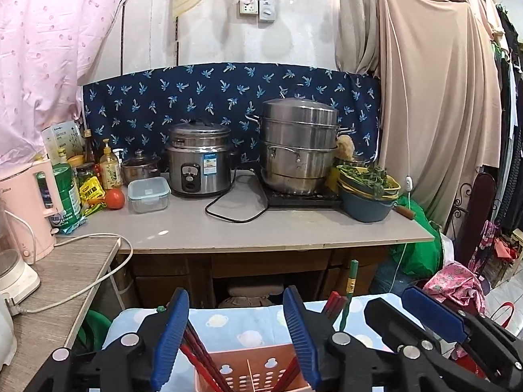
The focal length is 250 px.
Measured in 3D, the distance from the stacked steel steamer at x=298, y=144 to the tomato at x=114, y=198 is 65.3 cm.
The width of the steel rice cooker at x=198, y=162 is 22.7 cm.
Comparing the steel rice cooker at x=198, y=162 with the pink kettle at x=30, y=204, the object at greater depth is the steel rice cooker.
